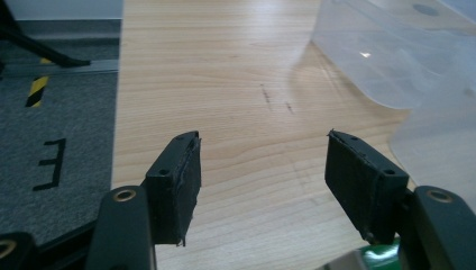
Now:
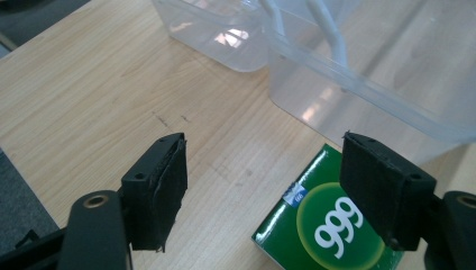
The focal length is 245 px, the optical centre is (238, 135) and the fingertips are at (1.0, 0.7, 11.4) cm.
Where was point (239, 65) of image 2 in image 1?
[375, 96]
